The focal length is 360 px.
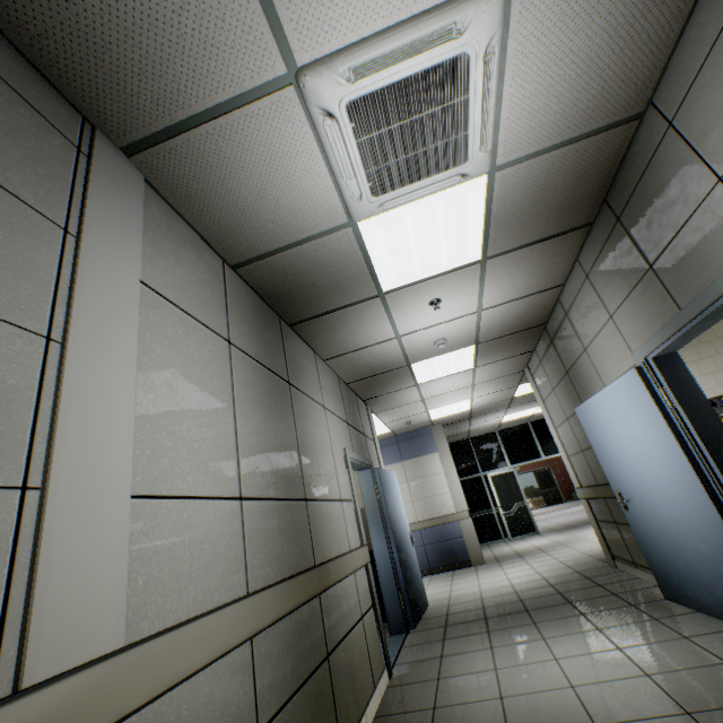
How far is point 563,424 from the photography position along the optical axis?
5.69 meters

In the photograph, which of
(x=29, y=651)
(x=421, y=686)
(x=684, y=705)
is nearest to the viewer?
(x=29, y=651)

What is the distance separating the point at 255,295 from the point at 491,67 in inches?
87.5

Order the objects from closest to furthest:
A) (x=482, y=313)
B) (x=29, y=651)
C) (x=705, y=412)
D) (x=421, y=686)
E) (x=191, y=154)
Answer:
(x=29, y=651), (x=191, y=154), (x=705, y=412), (x=421, y=686), (x=482, y=313)

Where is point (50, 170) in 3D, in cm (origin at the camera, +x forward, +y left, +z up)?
(143, 123, 76)

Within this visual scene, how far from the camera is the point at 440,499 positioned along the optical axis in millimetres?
8797

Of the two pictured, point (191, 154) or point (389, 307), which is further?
point (389, 307)

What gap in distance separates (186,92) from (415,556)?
6.15 m

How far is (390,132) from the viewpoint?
2008mm

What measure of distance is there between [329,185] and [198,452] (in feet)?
5.75

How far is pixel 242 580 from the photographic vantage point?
5.93ft

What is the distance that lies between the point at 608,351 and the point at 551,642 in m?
2.82

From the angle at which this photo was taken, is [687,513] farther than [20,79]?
Yes

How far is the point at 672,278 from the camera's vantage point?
254cm

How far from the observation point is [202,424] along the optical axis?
188 centimetres

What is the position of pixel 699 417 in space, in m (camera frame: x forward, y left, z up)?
(2.81, -2.63, -0.43)

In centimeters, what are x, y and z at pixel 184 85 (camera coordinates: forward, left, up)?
(166, 81, 126)

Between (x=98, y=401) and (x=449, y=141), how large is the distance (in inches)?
87.3

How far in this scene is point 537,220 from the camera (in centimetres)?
304

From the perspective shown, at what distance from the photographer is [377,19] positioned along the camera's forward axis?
1592 mm

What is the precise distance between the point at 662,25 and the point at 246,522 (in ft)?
11.2

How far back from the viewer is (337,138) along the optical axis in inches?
77.8

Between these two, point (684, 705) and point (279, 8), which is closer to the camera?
point (279, 8)
